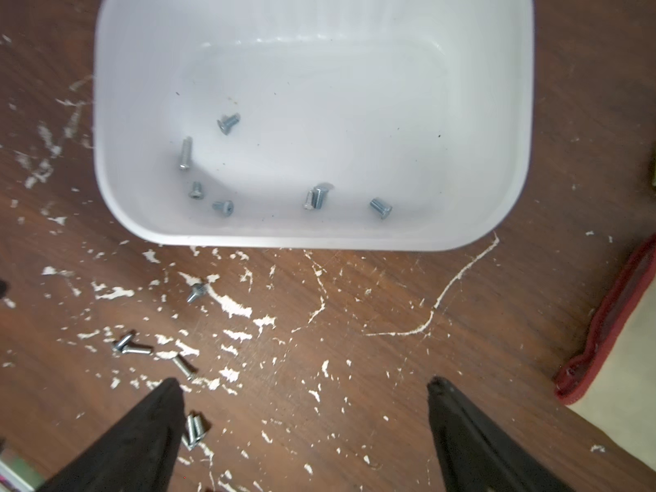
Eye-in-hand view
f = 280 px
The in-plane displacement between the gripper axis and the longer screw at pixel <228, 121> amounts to 0.061 meters left and 0.068 meters up.
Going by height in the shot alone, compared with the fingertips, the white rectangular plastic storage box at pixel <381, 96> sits higher.
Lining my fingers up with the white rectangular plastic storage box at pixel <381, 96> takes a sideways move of 0.057 meters right.
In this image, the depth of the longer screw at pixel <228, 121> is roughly 0.217 meters.
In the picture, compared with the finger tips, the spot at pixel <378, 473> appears lower.
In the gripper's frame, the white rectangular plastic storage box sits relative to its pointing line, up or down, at 0.085 meters up.
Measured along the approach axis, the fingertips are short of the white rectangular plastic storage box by 0.169 meters.
